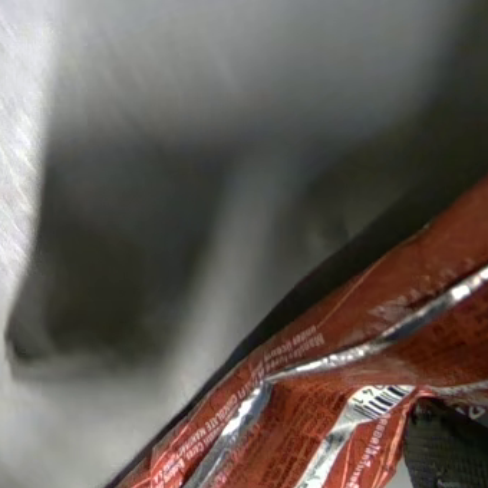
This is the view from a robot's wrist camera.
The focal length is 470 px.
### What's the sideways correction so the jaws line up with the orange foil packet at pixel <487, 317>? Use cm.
right: 4.8 centimeters

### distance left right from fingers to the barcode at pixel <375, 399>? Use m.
right: 0.039 meters

